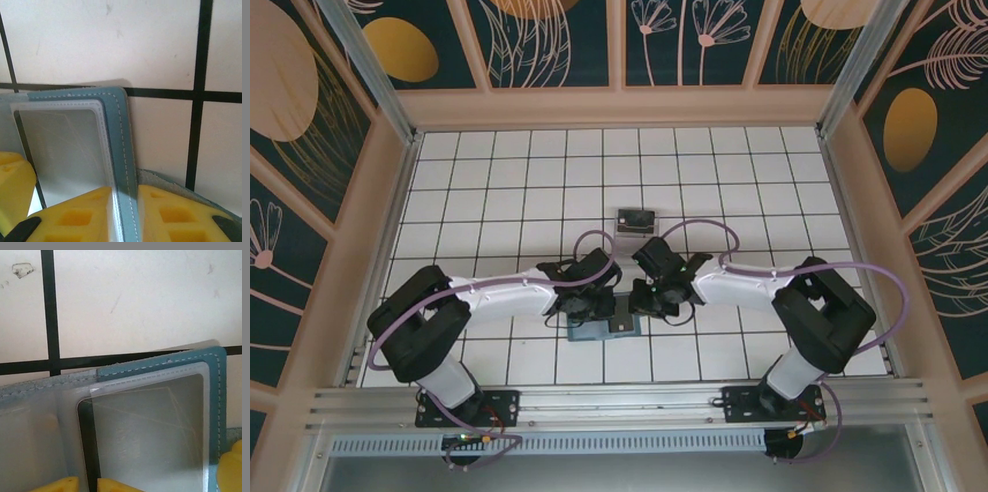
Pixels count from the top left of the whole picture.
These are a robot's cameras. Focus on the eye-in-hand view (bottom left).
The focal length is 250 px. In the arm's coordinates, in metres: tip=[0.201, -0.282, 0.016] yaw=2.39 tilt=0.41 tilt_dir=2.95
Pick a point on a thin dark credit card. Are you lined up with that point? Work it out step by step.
Thin dark credit card: pixel (145, 435)
Going straight down, the gripper lands at: (83, 481)
Offset right in the picture ≈ 0.027 m
Offset up in the picture ≈ 0.016 m
Picture right, in the arm's axes = (cos(yaw), sin(yaw)) = (cos(2.39), sin(2.39)) = (-0.731, 0.683)
Picture up, in the arm's axes = (-sin(yaw), cos(yaw)) = (-0.683, -0.731)
Move = offset right × picture right + offset up × picture up = 0.027 × (-0.731, 0.683) + 0.016 × (-0.683, -0.731) = (-0.031, 0.007) m
Goal = tip + move = (0.201, -0.282) + (-0.031, 0.007) = (0.170, -0.275) m
Distance to move = √((-0.031)² + 0.007²) = 0.032 m
Lined up (within 0.02 m)? 0.032 ≥ 0.02, so no
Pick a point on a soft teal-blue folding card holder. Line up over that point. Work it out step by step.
Soft teal-blue folding card holder: pixel (161, 363)
Going straight down, the gripper lands at: (83, 481)
Offset right in the picture ≈ 0.033 m
Offset up in the picture ≈ 0.046 m
Picture right, in the arm's axes = (cos(yaw), sin(yaw)) = (cos(2.39), sin(2.39)) = (-0.731, 0.683)
Picture up, in the arm's axes = (-sin(yaw), cos(yaw)) = (-0.683, -0.731)
Move = offset right × picture right + offset up × picture up = 0.033 × (-0.731, 0.683) + 0.046 × (-0.683, -0.731) = (-0.056, -0.011) m
Goal = tip + move = (0.201, -0.282) + (-0.056, -0.011) = (0.145, -0.293) m
Distance to move = √((-0.056)² + (-0.011)²) = 0.057 m
Already lined up (within 0.02 m)? 0.057 ≥ 0.02, so no
